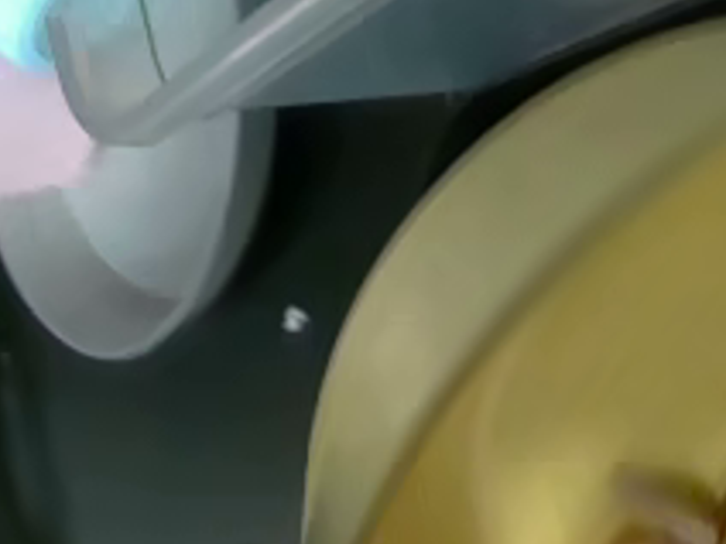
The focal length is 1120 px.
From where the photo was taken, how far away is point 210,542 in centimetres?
36.5

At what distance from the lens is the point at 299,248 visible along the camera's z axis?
1.021ft

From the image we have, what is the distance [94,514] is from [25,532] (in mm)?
68

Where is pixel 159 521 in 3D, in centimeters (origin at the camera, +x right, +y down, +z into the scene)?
(-7.1, 8.6, 38.8)

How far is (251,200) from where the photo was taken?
300mm

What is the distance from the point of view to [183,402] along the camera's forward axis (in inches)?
14.49

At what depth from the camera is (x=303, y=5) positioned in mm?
139

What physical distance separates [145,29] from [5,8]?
0.436 feet

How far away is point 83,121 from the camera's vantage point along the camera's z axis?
0.177 meters

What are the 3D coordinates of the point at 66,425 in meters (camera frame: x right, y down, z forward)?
(-0.118, 0.061, 0.439)

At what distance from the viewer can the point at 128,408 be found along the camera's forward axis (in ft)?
1.305

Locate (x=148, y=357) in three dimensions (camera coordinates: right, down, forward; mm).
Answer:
(-74, 29, 383)

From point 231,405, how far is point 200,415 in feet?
0.065

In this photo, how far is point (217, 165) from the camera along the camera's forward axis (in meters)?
0.334

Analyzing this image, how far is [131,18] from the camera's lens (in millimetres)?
184
